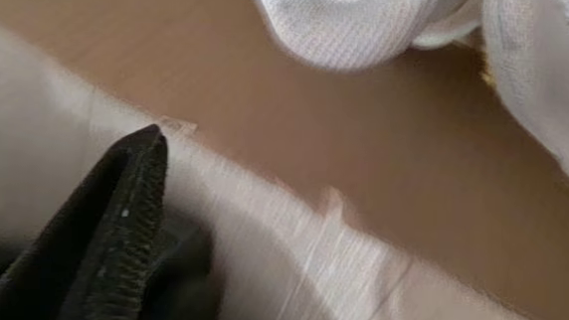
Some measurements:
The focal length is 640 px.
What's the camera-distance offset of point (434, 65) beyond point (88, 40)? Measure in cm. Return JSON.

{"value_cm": 5}

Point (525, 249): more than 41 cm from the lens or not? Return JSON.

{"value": false}

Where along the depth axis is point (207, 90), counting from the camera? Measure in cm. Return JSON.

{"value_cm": 19}

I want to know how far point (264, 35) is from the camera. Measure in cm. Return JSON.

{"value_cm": 21}

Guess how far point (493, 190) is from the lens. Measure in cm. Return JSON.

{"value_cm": 20}

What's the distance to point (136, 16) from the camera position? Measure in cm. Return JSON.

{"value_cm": 20}

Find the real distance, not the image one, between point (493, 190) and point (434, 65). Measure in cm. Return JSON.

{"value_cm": 6}

